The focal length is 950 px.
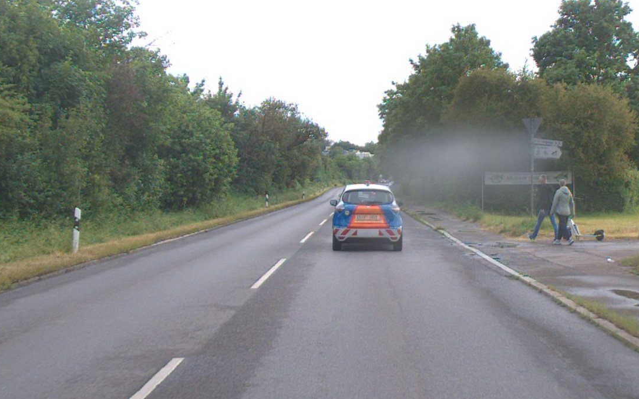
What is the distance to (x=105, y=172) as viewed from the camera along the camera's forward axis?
37325 millimetres

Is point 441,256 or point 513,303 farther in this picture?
point 441,256

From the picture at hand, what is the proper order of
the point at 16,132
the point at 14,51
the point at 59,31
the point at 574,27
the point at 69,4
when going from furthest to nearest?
the point at 574,27 > the point at 69,4 > the point at 59,31 > the point at 14,51 > the point at 16,132

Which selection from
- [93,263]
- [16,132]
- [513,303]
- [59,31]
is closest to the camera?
[513,303]

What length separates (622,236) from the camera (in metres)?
25.4

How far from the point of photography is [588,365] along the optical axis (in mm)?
8043

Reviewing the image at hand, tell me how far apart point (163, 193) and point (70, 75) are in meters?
12.2

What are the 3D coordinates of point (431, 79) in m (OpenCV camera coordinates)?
(9.27, -9.49, 78.16)

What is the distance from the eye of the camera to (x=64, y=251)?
21.4m

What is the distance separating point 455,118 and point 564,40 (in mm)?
17982

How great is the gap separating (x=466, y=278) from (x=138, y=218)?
24050mm

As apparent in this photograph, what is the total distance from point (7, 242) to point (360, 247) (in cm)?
857

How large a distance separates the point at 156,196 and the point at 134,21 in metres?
7.80

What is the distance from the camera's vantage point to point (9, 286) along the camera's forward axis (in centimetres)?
1606

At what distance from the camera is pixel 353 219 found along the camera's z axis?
71.9ft

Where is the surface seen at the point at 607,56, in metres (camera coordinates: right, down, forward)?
(22.13, -10.51, 71.36)

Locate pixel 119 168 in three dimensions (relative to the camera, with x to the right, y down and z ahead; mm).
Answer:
(-7937, -1197, 38474)

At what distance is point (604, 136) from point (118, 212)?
26.1 meters

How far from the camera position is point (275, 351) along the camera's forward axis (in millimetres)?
8794

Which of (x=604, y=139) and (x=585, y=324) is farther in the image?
(x=604, y=139)

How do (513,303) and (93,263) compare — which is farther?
(93,263)

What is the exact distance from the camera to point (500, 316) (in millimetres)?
11131

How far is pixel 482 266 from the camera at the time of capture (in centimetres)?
1812
